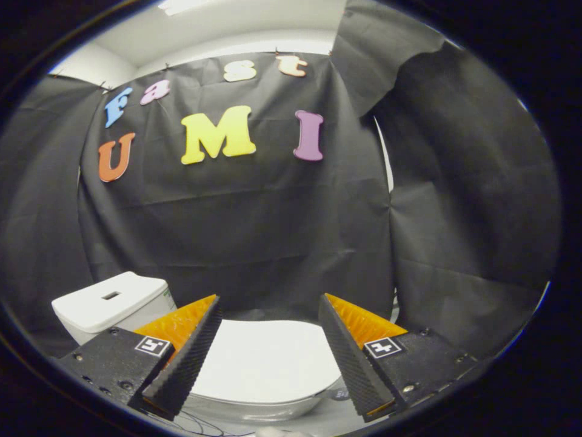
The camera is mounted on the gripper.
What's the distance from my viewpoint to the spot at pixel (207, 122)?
0.860 metres

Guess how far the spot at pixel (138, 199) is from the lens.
0.870 metres

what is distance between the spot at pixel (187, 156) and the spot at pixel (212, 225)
0.443 metres

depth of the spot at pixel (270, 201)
0.965 metres

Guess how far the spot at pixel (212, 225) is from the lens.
0.940 metres

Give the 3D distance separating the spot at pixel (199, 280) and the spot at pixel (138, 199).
0.652 metres

